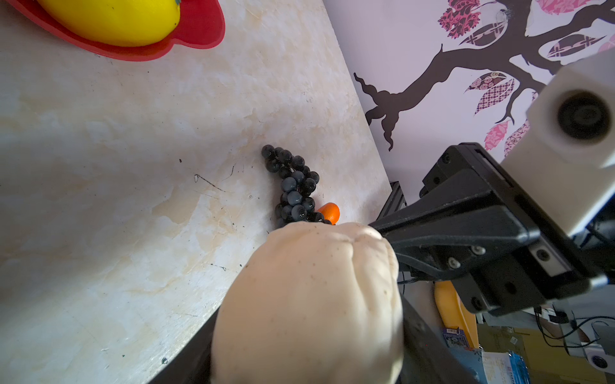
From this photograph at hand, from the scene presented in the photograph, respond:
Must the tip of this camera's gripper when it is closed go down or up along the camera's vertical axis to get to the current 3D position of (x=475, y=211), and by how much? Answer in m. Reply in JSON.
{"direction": "up", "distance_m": 0.035}

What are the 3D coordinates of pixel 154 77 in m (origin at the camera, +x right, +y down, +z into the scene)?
(-0.152, -0.098, 0.210)

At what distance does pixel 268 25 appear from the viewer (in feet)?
1.226

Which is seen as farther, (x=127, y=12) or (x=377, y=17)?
(x=377, y=17)

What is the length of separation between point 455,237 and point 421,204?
25 millimetres

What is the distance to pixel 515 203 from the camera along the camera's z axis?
12.8 cm

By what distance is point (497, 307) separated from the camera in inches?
5.58

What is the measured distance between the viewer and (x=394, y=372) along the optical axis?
0.065m

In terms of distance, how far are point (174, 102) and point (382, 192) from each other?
536 mm

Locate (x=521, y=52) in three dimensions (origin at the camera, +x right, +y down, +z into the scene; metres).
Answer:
(0.468, -0.274, 0.474)

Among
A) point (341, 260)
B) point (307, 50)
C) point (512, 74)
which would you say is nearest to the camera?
point (341, 260)

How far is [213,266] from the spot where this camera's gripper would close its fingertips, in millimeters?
154

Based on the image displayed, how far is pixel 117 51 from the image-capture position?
0.149 m

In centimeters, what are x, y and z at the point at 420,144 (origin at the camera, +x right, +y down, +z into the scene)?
(33.3, -11.2, 64.9)

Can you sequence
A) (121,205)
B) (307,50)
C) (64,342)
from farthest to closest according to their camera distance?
(307,50), (121,205), (64,342)

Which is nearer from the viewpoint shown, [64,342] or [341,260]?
[341,260]

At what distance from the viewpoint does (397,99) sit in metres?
0.637

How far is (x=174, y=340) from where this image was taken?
0.176 m

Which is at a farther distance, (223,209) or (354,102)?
(354,102)

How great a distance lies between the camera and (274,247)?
0.078m

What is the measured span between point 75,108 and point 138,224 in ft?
0.304

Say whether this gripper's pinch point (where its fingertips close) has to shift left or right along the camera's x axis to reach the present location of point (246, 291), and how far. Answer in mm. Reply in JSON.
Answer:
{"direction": "left", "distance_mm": 20}

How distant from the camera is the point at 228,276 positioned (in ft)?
0.727

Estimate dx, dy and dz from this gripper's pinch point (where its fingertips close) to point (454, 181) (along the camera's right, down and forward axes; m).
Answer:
(0.094, -0.052, 0.046)

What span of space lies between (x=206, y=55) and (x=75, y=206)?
20.0 cm

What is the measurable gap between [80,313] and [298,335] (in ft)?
0.568

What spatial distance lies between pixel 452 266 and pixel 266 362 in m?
0.138
